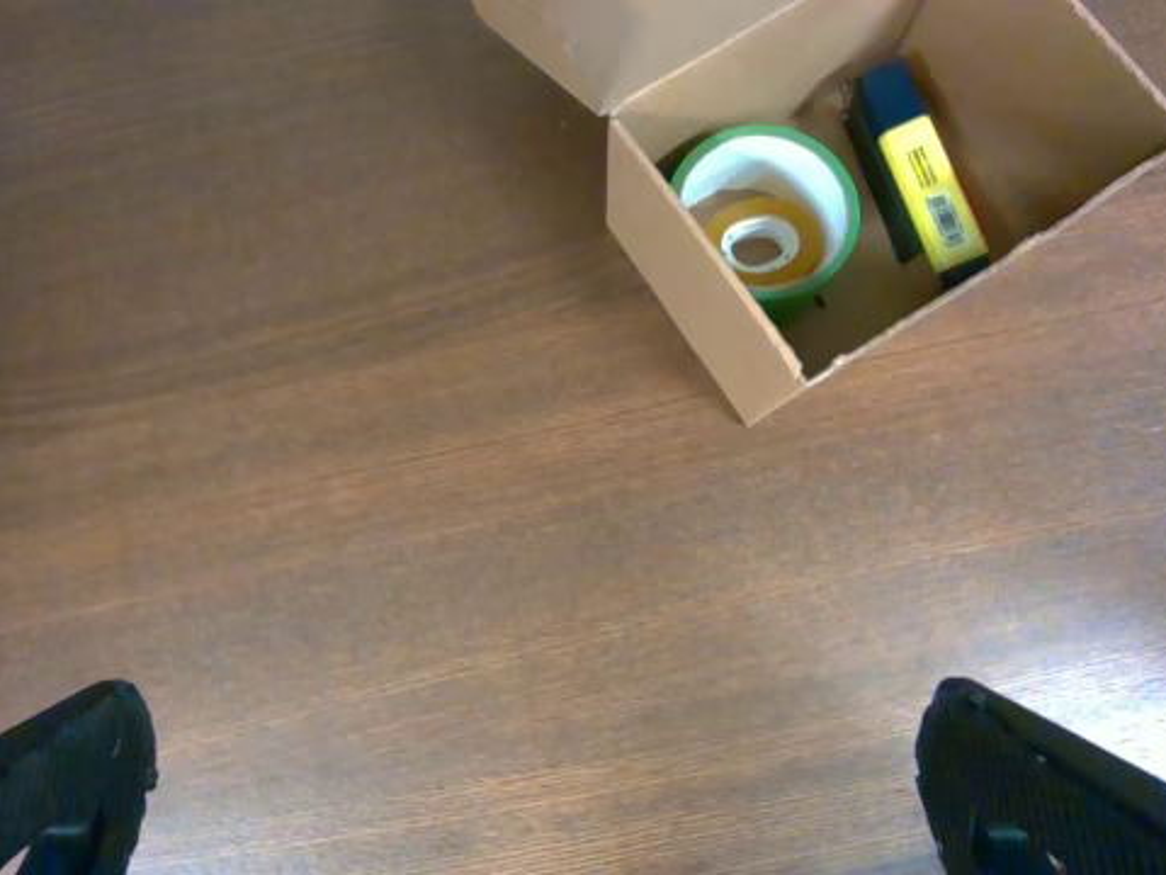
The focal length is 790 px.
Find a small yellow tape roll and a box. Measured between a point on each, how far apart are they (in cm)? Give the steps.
Small yellow tape roll: at (771, 219), depth ≈ 40.3 cm
Box: at (1057, 122), depth ≈ 36.5 cm
Gap in the image plane ≈ 12.9 cm
Depth gap = 40.3 - 36.5 = 3.8 cm
Total distance = √(gap in the image plane² + depth gap²) = √(12.9² + 3.8²) = 13.4 cm
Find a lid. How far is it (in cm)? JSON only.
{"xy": [608, 47], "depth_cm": 33.9}
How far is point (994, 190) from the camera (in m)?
0.413
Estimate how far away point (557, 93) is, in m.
0.445
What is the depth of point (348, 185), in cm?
44.4
